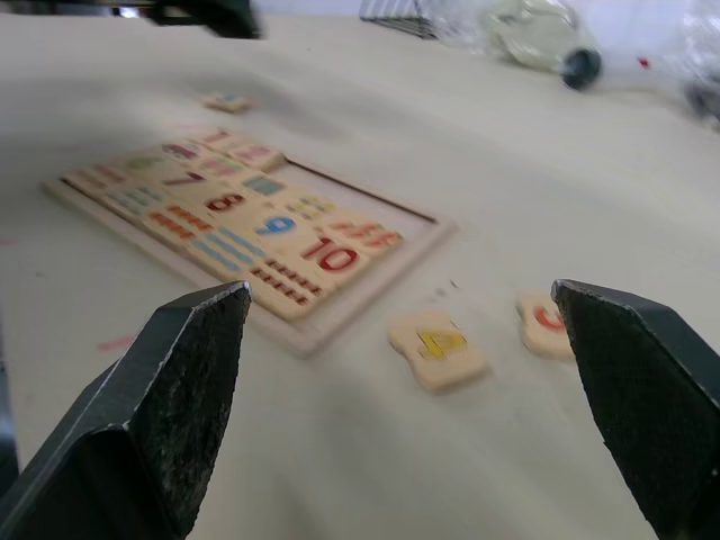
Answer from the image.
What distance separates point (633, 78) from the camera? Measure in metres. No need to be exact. about 0.53 metres
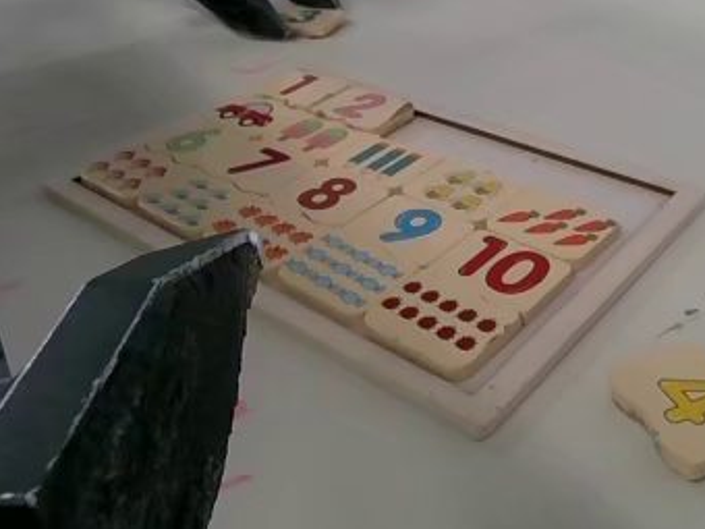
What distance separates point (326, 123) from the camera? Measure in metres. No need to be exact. about 0.32 metres
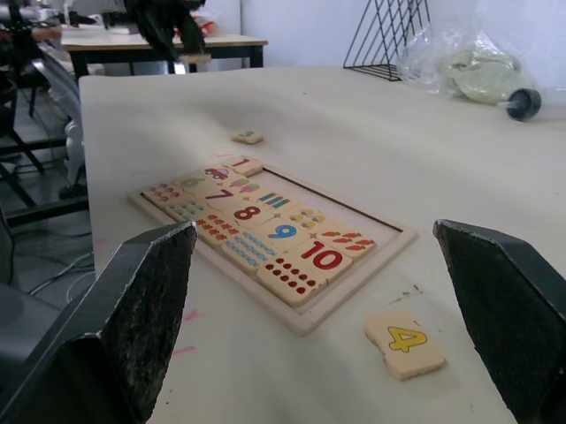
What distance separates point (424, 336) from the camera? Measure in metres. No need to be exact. about 0.17 metres
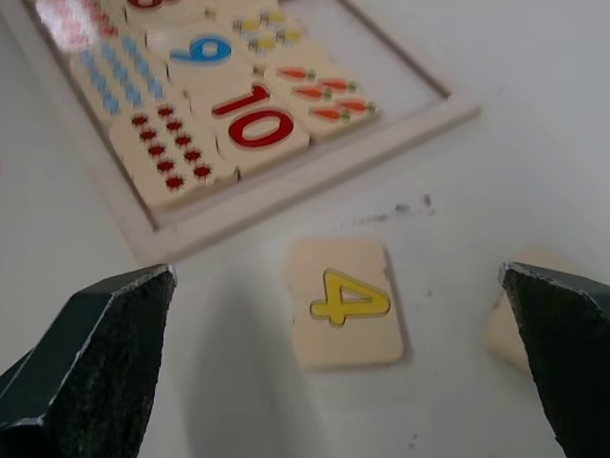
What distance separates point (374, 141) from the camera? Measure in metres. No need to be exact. about 0.16 metres
